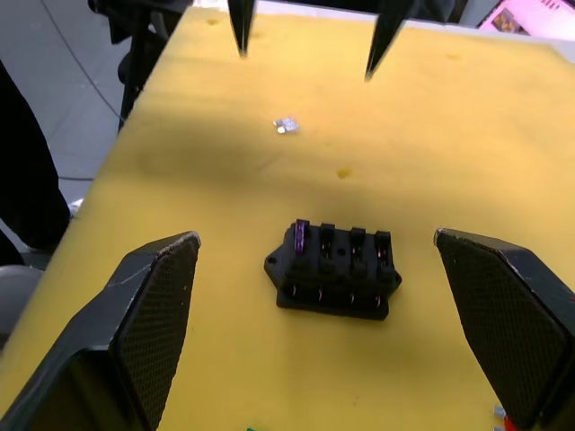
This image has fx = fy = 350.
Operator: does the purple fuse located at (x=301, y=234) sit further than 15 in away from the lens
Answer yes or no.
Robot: no
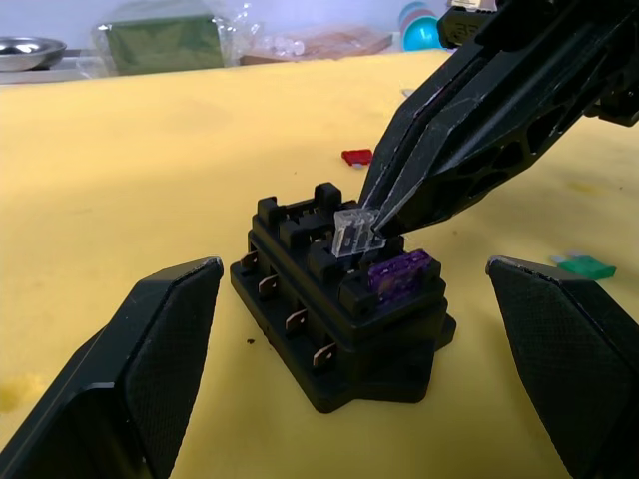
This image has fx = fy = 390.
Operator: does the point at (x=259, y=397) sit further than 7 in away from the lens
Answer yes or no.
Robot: no
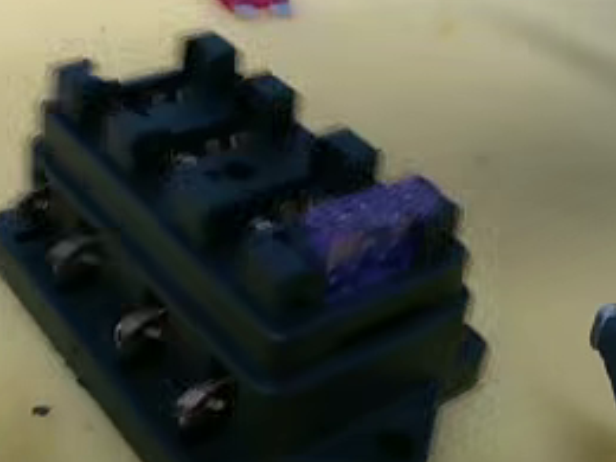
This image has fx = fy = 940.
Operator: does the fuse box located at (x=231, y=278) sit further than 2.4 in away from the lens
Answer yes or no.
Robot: yes
